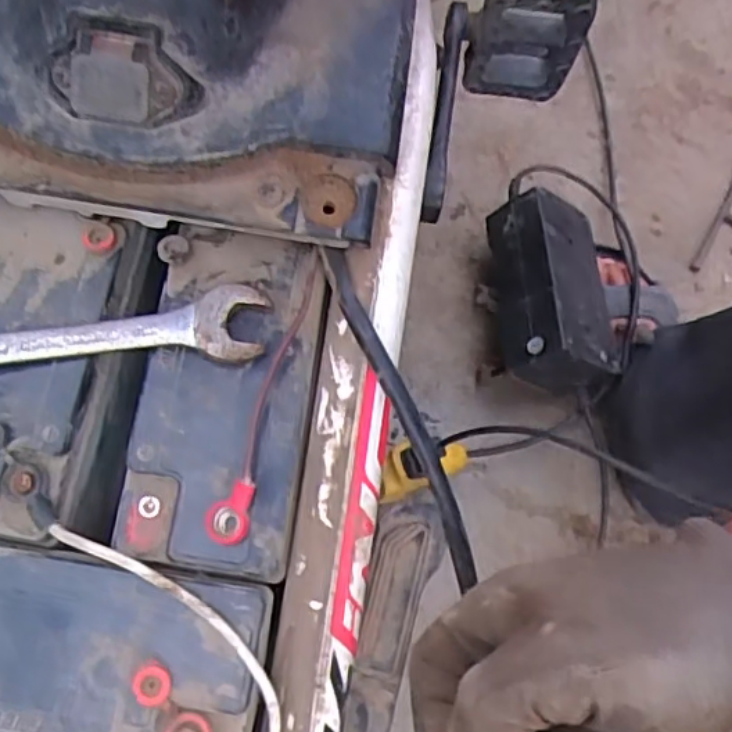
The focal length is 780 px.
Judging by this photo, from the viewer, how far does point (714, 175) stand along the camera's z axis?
0.959 meters

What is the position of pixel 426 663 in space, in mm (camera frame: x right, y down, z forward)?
(23, 113, 298)

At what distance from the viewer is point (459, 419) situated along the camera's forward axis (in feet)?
2.498

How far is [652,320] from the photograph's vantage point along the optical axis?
76.1cm

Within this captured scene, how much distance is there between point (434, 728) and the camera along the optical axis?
28.2 cm

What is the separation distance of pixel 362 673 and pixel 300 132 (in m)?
0.246

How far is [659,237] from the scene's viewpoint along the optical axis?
35.43 inches

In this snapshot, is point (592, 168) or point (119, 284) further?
point (592, 168)

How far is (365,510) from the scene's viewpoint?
0.329m

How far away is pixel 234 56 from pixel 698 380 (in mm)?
471

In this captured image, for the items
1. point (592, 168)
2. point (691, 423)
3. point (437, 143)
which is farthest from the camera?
point (592, 168)

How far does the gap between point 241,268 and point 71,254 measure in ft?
0.245

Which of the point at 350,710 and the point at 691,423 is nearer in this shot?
the point at 350,710

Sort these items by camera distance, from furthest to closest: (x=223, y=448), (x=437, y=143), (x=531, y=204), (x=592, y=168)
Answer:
(x=592, y=168)
(x=531, y=204)
(x=437, y=143)
(x=223, y=448)

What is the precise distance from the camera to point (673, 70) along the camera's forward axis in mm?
995

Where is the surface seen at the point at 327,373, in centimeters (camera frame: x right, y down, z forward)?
(-1.7, 0.3, 33.5)

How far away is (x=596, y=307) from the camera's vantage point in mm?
733

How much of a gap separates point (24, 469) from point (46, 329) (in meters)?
0.059

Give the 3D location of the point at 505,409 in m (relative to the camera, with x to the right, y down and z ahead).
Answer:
(0.136, 0.043, 0.775)

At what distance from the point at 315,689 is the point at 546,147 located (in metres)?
0.717

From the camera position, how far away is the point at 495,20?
420mm

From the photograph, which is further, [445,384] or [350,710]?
[445,384]

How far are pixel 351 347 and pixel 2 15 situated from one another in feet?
0.665
